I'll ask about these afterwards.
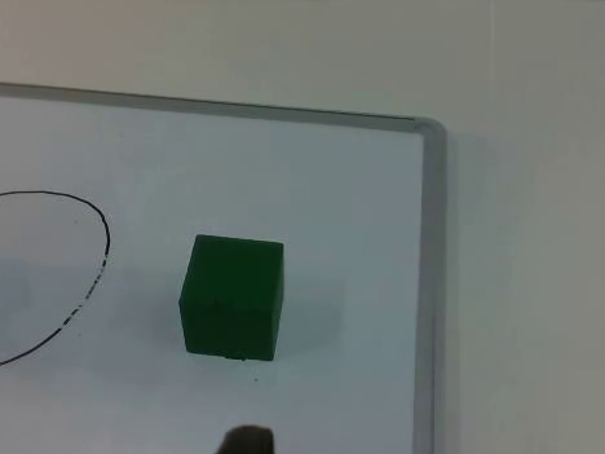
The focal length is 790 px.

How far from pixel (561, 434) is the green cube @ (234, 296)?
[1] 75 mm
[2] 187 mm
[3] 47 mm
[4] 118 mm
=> 2
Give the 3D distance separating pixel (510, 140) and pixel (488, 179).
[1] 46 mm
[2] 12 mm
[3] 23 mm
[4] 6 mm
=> 1
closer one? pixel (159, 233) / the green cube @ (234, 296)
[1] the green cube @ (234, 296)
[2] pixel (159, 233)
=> 1
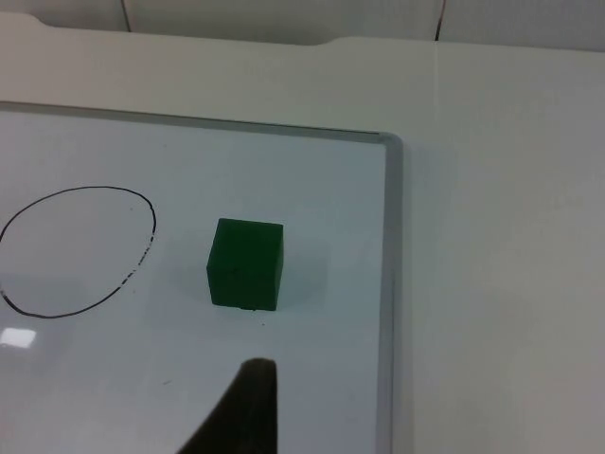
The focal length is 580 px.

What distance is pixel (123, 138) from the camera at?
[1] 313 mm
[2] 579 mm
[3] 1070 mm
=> 2
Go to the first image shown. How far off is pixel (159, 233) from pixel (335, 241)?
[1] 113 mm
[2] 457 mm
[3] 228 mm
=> 1
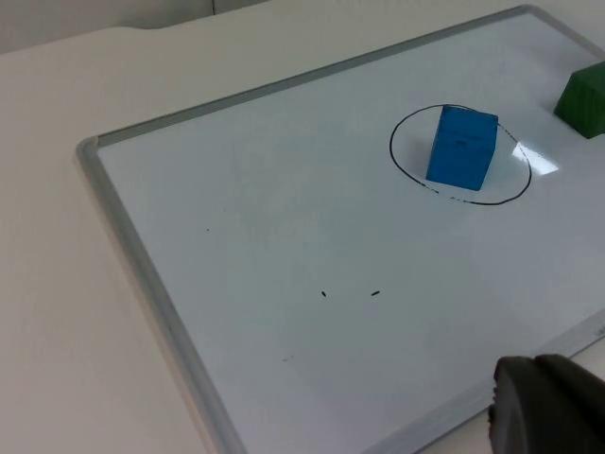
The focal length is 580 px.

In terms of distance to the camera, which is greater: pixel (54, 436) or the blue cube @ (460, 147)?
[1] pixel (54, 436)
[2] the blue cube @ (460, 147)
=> 2
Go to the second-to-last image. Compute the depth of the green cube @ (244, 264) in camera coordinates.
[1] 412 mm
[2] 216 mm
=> 1
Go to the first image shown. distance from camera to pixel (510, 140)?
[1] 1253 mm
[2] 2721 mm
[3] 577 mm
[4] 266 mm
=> 3
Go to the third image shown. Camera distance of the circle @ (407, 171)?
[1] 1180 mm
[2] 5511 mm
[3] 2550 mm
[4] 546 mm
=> 4
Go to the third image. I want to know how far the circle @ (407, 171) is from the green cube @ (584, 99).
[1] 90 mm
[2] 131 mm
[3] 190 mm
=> 3
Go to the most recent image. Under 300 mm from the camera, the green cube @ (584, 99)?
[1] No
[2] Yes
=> 1
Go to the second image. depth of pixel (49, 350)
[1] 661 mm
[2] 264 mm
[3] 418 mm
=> 3
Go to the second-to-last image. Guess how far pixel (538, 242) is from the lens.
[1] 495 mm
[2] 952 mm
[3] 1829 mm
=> 1
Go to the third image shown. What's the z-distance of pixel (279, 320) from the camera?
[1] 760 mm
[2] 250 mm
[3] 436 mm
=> 3
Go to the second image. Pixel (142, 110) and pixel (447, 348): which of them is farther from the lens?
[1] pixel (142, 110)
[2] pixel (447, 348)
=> 1
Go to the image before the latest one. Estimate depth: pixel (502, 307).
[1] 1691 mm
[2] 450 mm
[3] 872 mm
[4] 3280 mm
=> 2
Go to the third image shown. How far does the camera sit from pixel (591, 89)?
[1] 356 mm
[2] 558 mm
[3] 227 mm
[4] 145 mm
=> 2
